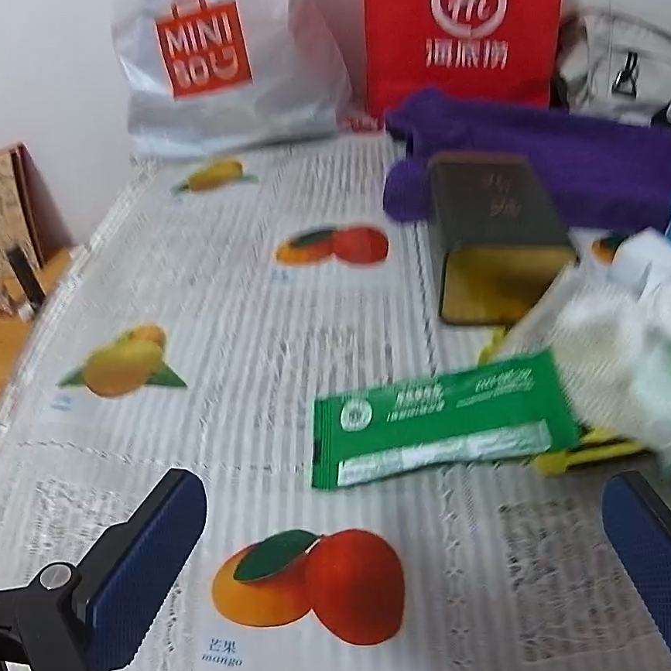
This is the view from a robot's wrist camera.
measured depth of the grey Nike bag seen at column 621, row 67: 479mm.
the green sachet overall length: 124mm.
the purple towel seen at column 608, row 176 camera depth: 454mm.
